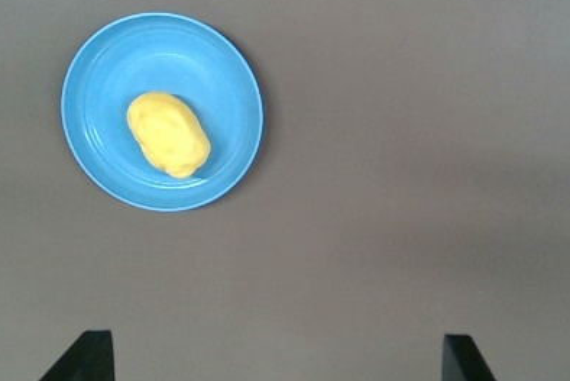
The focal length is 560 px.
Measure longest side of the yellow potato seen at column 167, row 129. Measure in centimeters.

8.8 centimeters

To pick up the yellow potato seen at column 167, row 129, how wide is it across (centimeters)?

5.9 centimeters

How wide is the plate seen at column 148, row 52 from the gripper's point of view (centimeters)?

19.9 centimeters

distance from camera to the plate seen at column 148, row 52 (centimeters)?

55.3 centimeters

